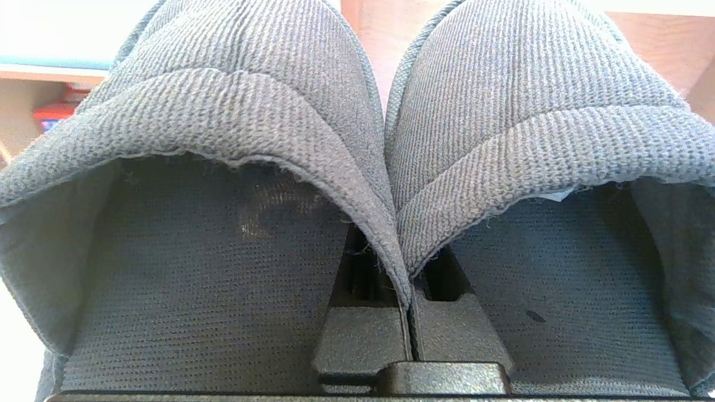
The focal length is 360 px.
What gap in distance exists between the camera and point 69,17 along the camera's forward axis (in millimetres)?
690

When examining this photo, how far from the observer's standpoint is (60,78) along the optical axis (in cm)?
75.5

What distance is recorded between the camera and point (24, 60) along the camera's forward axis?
0.734m
